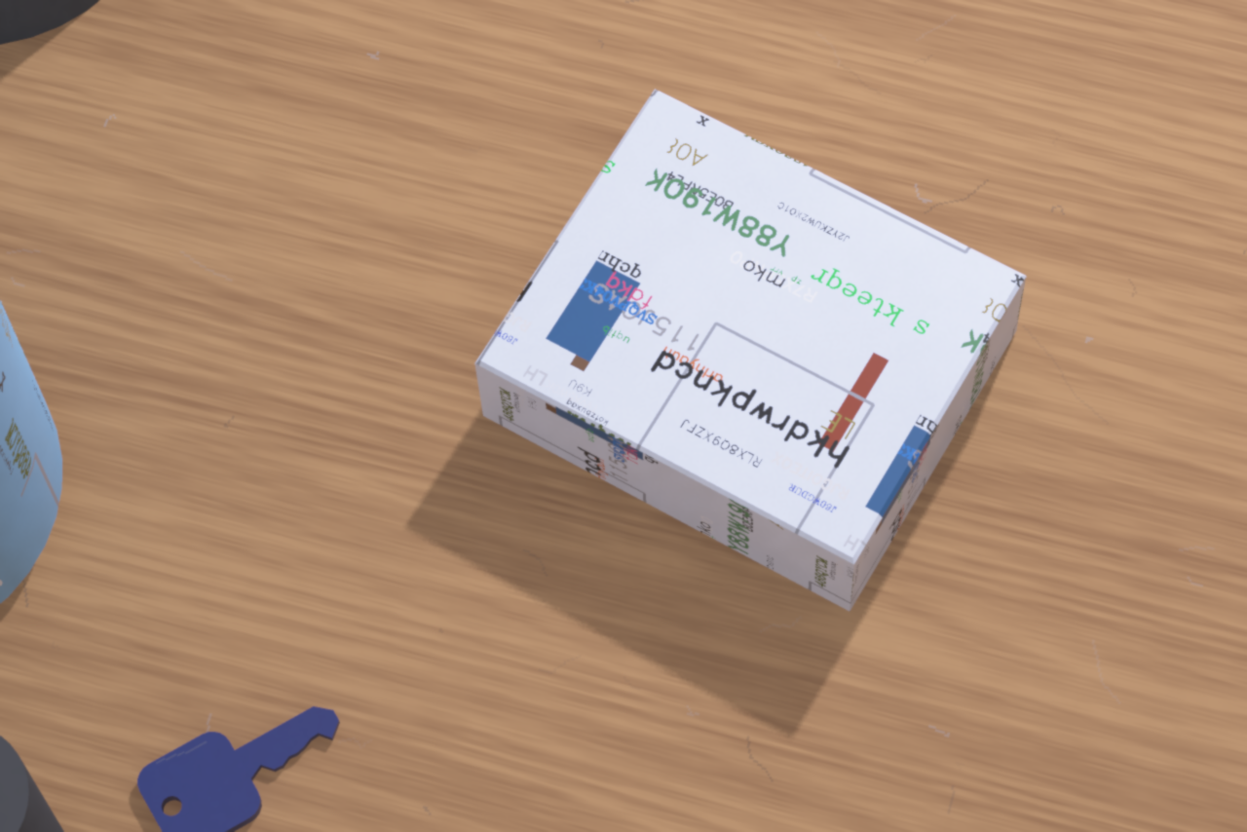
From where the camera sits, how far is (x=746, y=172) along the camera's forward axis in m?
0.711

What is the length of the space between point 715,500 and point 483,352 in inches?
2.15

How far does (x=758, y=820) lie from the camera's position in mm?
686

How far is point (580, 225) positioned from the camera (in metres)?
0.707

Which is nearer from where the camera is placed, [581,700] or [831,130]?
[581,700]

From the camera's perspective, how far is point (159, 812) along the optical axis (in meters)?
0.687

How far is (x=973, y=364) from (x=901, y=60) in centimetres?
8.7

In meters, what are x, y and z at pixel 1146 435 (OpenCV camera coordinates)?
(0.106, 0.004, 0.716)

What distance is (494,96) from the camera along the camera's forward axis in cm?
75.0

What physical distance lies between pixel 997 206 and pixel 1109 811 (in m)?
0.132

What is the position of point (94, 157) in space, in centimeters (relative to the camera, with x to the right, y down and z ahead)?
(-11.2, -5.5, 74.7)

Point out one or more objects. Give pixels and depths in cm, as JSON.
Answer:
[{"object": "box", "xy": [750, 347], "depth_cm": 69.5}]

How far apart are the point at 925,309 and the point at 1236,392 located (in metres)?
0.070

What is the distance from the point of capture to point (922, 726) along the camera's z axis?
0.693 m

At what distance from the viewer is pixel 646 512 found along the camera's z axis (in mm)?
712

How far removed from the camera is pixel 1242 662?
0.696m

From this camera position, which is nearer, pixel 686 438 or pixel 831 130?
pixel 686 438
